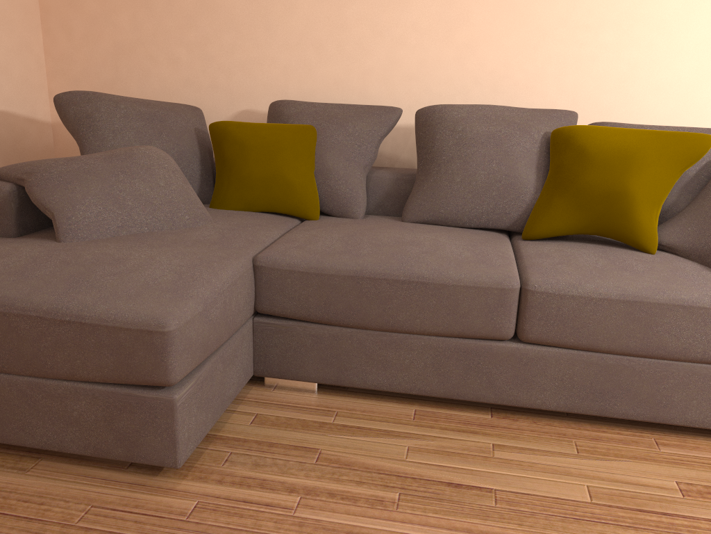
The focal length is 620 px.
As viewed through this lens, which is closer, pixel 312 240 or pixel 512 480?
pixel 512 480

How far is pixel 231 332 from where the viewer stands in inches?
85.8

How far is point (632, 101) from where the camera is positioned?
3256mm

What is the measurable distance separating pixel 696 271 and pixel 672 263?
0.09 m

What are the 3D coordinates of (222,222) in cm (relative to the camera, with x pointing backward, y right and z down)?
(-270, -58, -19)

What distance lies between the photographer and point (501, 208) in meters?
2.79

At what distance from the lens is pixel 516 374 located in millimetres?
2255

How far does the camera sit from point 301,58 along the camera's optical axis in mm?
3511

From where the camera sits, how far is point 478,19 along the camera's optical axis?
328 centimetres

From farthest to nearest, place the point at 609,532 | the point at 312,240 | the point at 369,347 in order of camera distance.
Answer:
1. the point at 312,240
2. the point at 369,347
3. the point at 609,532

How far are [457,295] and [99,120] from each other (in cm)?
190

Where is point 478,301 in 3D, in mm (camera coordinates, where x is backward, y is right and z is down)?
(-2200, 438, 123)

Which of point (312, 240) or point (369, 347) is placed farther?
point (312, 240)

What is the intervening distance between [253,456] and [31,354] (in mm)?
752

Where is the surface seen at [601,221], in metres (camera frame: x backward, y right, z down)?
(-2.52, 1.01, -0.19)

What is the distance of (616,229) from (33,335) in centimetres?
214

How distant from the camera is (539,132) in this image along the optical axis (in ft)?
9.33

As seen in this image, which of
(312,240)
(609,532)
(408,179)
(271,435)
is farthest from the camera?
(408,179)

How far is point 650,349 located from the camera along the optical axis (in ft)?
7.00

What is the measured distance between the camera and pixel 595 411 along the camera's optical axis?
2.24 m

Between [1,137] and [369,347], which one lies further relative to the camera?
[1,137]

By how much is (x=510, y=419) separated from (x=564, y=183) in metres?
1.02

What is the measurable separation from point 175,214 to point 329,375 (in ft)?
3.02
